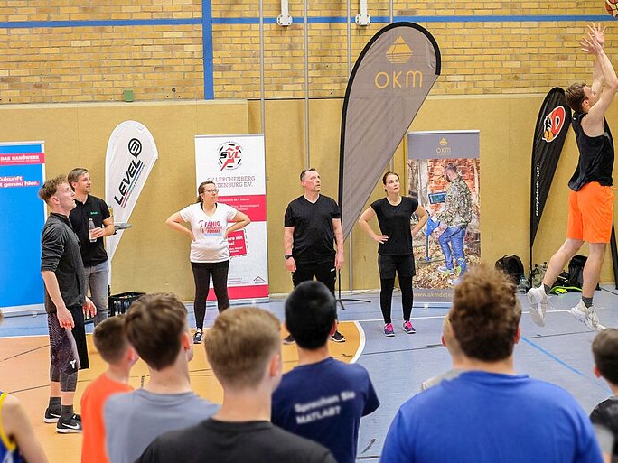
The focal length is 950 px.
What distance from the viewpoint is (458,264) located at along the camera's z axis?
1149 cm

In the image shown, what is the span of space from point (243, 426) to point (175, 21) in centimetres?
982

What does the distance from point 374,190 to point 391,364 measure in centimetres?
395

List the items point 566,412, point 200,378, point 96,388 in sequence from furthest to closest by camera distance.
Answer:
point 200,378 → point 96,388 → point 566,412

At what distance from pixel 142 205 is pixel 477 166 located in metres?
4.15

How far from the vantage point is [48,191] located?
6.58 meters

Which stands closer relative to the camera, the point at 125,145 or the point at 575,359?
the point at 575,359

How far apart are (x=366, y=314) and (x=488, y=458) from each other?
27.0 feet

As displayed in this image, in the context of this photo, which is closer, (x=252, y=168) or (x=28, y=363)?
(x=28, y=363)

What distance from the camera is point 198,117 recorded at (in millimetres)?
11786

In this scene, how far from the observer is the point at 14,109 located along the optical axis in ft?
37.8

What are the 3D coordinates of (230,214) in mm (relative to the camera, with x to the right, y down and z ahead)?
(-773, -170, 9420)

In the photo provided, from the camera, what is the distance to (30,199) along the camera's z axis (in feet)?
36.1

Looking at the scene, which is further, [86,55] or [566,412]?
[86,55]

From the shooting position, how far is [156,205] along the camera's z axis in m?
11.8

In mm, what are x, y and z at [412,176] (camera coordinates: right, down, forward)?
(1252, -667, 11526)

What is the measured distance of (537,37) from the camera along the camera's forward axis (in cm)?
1236

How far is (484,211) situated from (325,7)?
333cm

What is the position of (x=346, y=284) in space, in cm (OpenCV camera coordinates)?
(48, 69, 1232)

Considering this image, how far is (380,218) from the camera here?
31.5ft

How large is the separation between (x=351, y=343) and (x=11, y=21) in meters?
5.87

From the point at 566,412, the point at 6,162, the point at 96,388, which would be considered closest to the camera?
the point at 566,412

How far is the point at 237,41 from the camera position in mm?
11897
